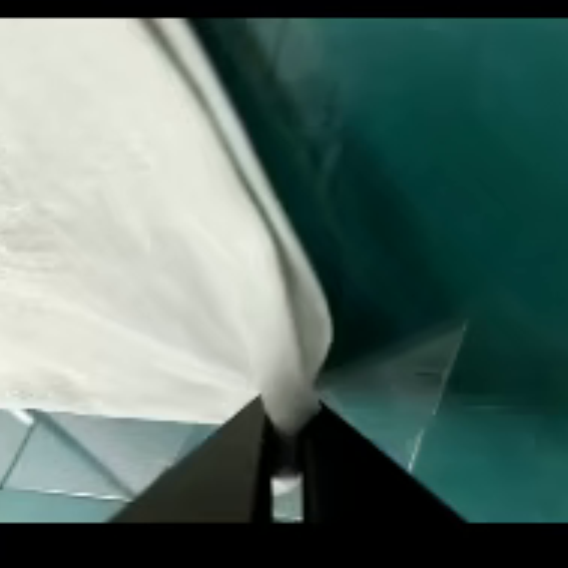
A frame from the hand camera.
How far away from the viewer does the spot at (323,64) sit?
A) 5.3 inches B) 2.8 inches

A

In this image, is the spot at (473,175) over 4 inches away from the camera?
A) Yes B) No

A

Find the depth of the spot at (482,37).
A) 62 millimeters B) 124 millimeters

B

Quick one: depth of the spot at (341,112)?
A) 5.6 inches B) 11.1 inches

A

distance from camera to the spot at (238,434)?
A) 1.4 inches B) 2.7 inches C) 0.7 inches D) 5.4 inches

D

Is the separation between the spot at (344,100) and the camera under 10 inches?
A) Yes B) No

A

